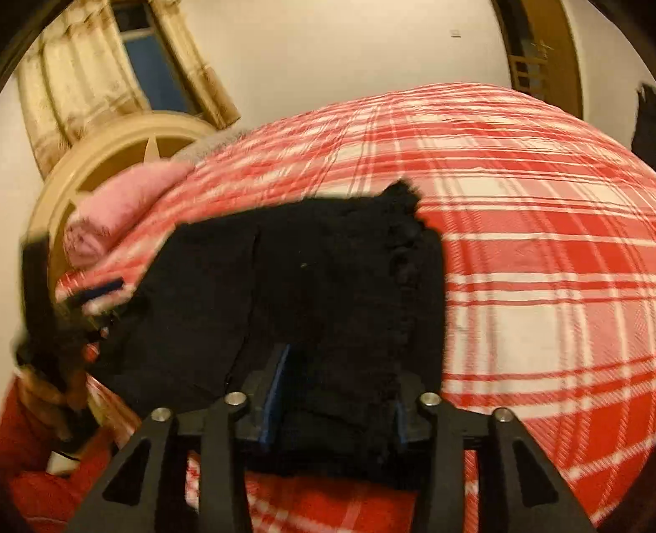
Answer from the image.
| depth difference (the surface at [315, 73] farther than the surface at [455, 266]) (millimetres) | 1373 |
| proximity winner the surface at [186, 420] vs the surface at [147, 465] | surface at [147, 465] |
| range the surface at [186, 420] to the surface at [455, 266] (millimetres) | 170 |
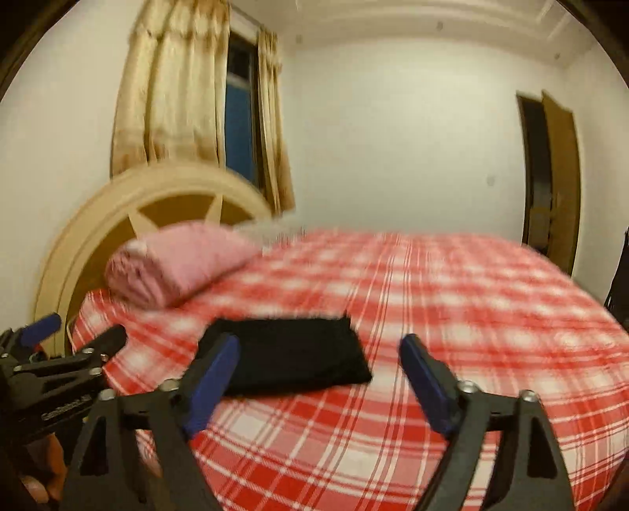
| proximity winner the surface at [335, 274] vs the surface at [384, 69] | surface at [335, 274] |
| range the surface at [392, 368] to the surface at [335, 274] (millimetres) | 492 |
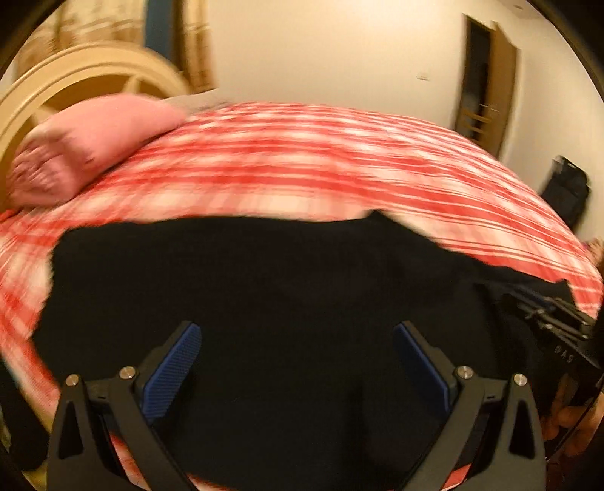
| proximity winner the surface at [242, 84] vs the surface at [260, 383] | surface at [260, 383] |
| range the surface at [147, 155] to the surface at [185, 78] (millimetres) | 1303 |
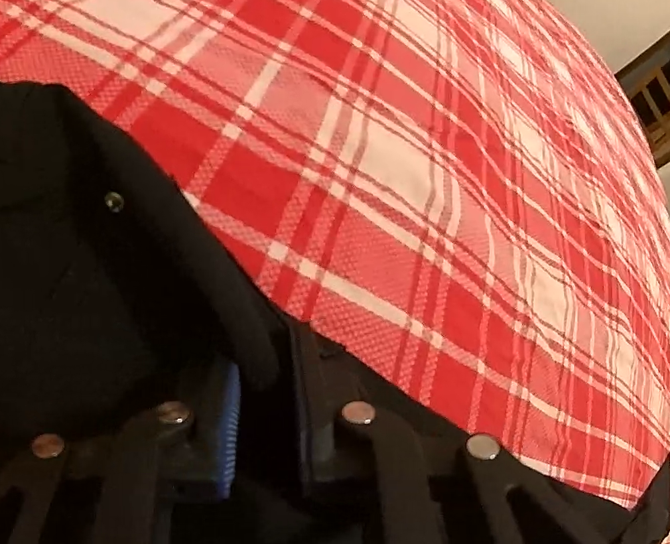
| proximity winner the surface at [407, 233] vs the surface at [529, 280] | surface at [407, 233] |
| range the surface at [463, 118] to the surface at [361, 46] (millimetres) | 95 |
